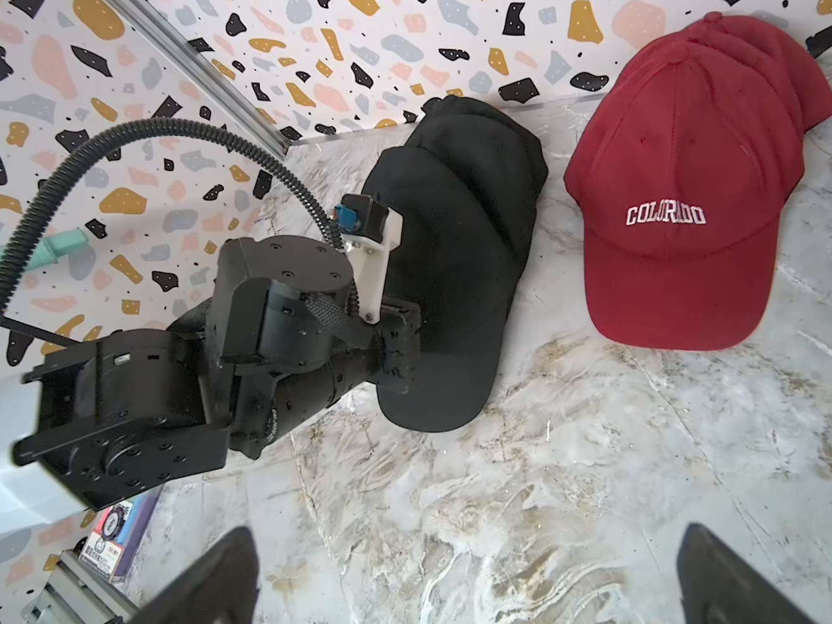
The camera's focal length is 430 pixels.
1. Switching this landscape shot to portrait by rotating it 90 degrees to the right, is the black cap at (462, 180) below or above the red cap at (688, 167)?
A: above B: below
A
2. Which way does the black cap at (462, 180) slide in the picture if it's pulled toward the red cap at (688, 167), right or left?
A: right B: left
A
